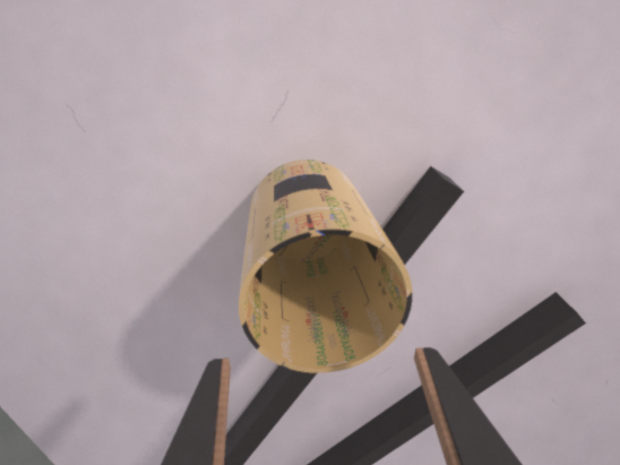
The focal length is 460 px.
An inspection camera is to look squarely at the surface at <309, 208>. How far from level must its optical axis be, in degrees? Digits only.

2

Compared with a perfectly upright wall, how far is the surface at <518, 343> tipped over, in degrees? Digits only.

1

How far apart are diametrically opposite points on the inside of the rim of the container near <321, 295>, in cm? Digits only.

6

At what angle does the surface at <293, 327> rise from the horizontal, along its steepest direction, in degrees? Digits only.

88

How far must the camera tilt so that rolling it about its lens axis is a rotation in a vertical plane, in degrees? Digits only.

62

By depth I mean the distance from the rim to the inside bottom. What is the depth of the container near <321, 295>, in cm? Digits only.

7

